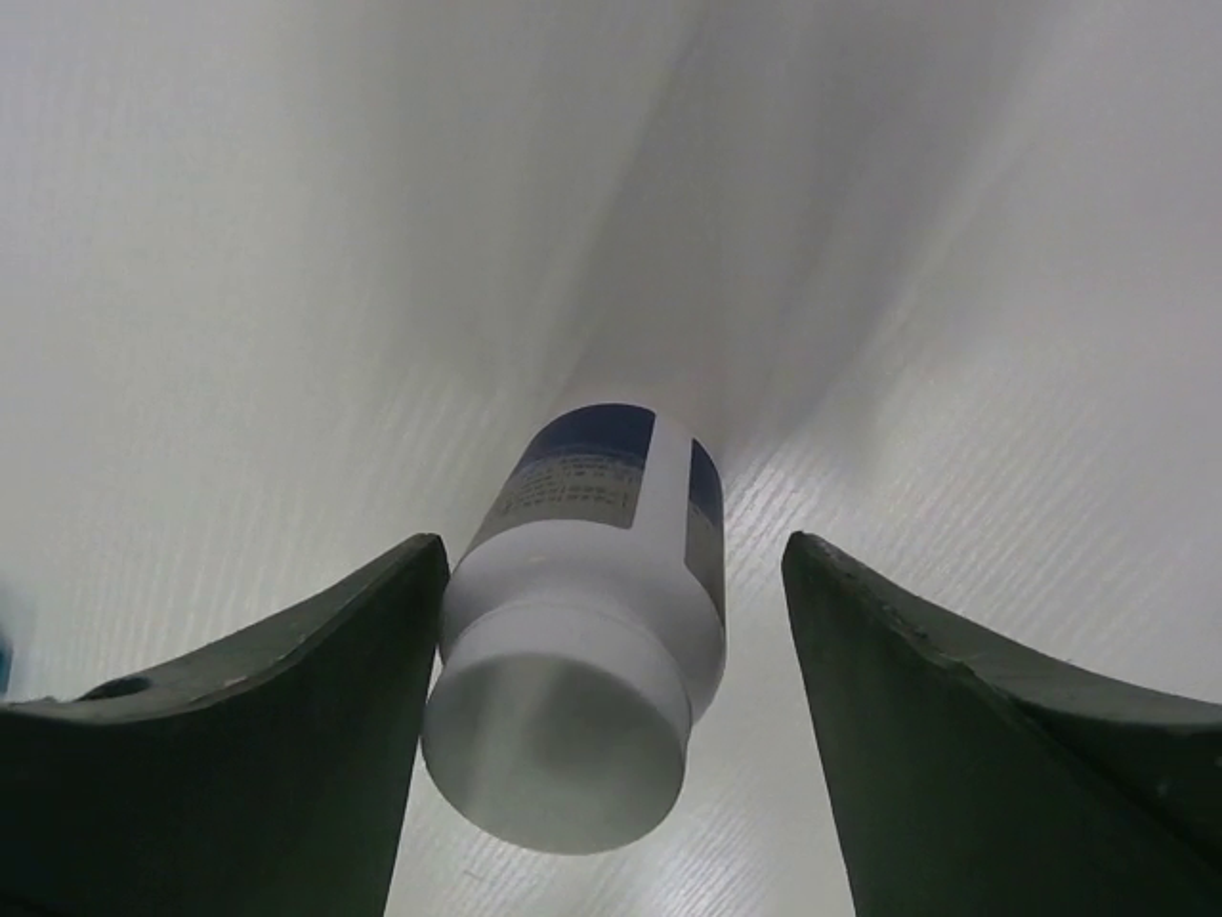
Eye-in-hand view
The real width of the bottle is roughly 1.8 inches.
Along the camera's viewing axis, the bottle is 4.0 inches out.
